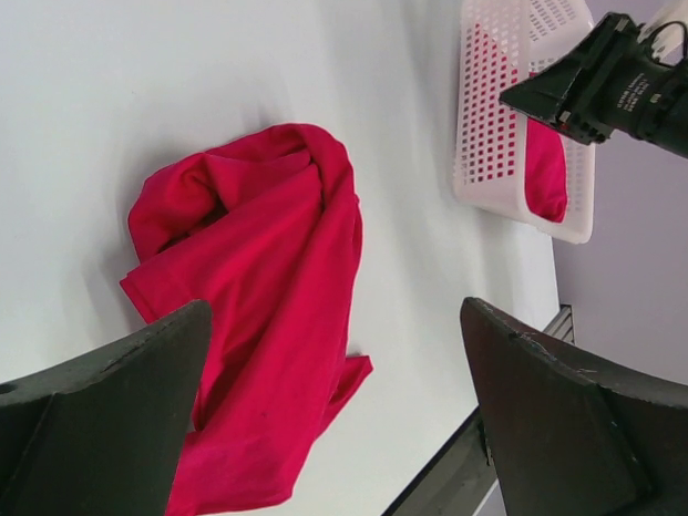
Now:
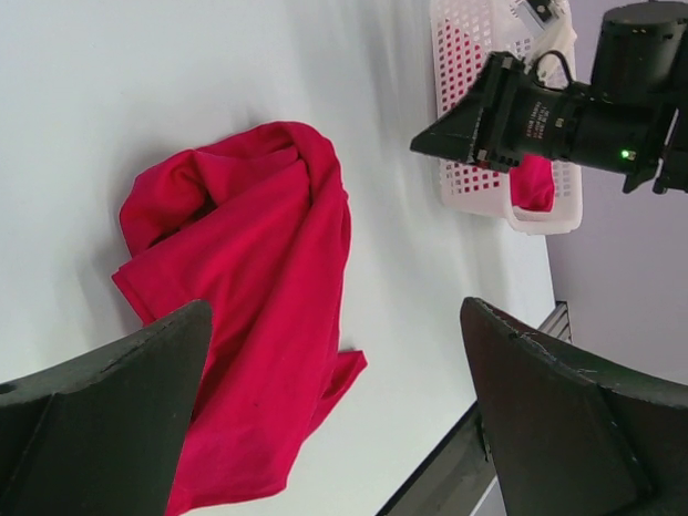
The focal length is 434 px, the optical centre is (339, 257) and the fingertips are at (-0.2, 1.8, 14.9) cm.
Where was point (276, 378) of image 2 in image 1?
[285, 387]
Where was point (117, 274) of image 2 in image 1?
[126, 279]
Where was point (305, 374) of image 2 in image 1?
[314, 383]
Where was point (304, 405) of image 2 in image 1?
[312, 414]
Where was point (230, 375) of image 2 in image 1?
[239, 385]
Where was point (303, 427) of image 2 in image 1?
[311, 436]
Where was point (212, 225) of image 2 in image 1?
[222, 231]
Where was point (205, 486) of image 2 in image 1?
[211, 494]
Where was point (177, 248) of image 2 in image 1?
[187, 254]
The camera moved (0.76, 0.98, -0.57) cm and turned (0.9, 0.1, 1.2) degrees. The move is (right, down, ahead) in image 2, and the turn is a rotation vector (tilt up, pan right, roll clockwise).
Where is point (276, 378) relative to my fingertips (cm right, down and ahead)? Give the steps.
Match in image 1: (285, 387)
Lens distortion: small
Without the rotation = (285, 387) rotated by (-0.9, -0.1, -1.2) degrees = (287, 396)
Parallax in y = 396 - 378 = 18 px
Pixels from centre = 396 - 257 = 139 px
Depth = (focal length × move down - pixels from centre × move ahead) / parallax = (434 × 0.98 - 139 × (-0.57)) / 18 = (425.32 - (-79.23)) / 18 = 504.55 / 18 = 28.0 cm
Right of the camera = (x - centre x) × depth / focal length = (276 - 339) × 28.0 / 434 = -4.1 cm
Down from the camera = (y - centre y) × depth / focal length = (378 - 257) × 28.0 / 434 = 7.8 cm
From the fingertips = (right, down, depth) - fingertips = (-4.1, 7.8, 28.0) - (-0.2, 1.8, 14.9) = (-3.9, 6.0, 13.1) cm
Would the fingertips close on that exact spot? no
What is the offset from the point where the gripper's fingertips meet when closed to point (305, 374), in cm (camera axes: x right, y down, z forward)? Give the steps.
Match in image 1: (314, 383)
Lens distortion: small
Without the rotation = (314, 383) rotated by (-0.9, -0.1, -1.2) degrees = (316, 391)
Parallax in y = 391 - 374 = 17 px
Pixels from centre = 391 - 257 = 134 px
Depth = (focal length × move down - pixels from centre × move ahead) / parallax = (434 × 0.98 - 134 × (-0.57)) / 17 = (425.32 - (-76.38)) / 17 = 501.7 / 17 = 29.5 cm
Right of the camera = (x - centre x) × depth / focal length = (305 - 339) × 29.5 / 434 = -2.3 cm
Down from the camera = (y - centre y) × depth / focal length = (374 - 257) × 29.5 / 434 = 8.0 cm
From the fingertips = (right, down, depth) - fingertips = (-2.3, 8.0, 29.5) - (-0.2, 1.8, 14.9) = (-2.1, 6.2, 14.6) cm
Would the fingertips close on that exact spot? no
